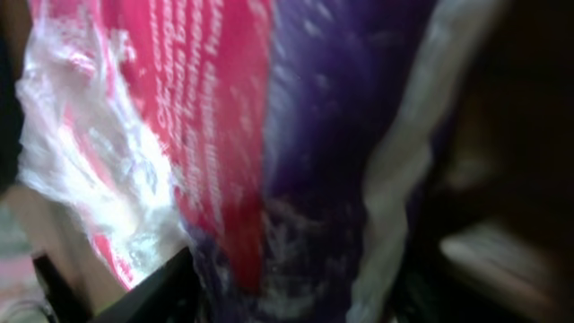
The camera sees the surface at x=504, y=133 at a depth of 6.7 cm.
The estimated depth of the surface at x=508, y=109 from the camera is 6.5 cm.
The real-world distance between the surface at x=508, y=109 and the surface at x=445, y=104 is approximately 1.3 cm.
